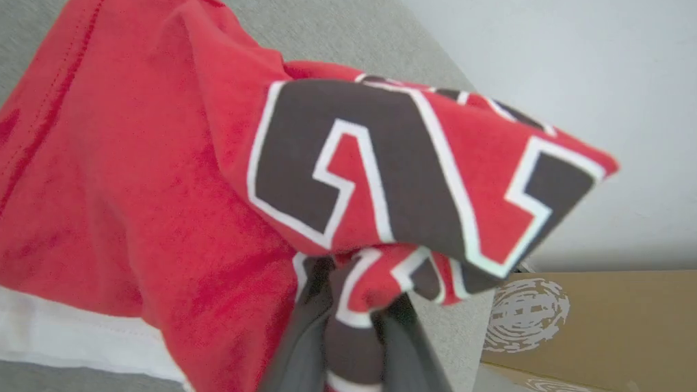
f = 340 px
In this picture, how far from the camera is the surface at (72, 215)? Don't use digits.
thirteen centimetres
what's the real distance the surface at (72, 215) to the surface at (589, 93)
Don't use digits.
fifty-six centimetres
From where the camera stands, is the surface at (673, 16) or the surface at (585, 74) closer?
the surface at (673, 16)
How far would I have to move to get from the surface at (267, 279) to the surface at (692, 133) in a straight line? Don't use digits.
fifty-nine centimetres
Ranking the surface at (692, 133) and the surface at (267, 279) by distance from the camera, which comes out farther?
the surface at (692, 133)
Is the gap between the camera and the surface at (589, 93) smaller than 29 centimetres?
no
